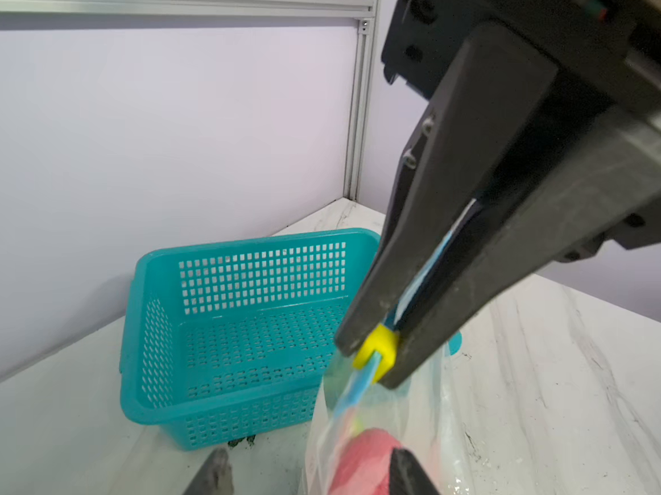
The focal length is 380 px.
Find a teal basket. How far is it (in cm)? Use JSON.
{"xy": [236, 309], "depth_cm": 58.3}
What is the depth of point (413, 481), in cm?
8.1
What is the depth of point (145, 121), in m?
0.526
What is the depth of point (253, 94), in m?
0.657
